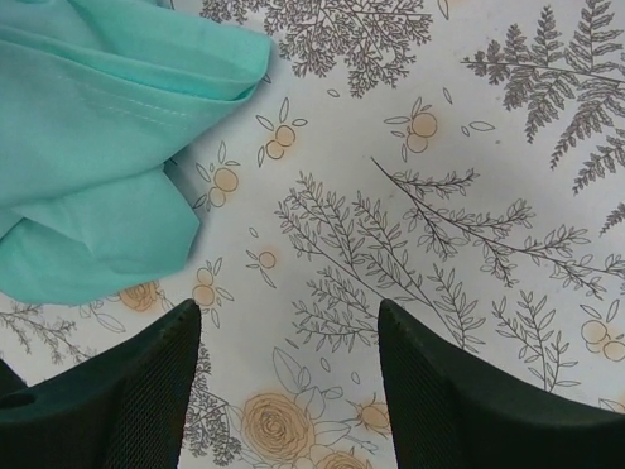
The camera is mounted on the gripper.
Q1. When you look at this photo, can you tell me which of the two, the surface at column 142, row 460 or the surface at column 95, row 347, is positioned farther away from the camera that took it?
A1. surface at column 95, row 347

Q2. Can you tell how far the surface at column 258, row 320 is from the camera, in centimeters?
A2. 24.5

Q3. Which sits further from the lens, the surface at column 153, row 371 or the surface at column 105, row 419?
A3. surface at column 153, row 371

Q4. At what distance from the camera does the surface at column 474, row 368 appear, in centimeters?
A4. 9.3

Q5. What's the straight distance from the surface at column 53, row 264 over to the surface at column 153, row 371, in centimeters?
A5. 17.8

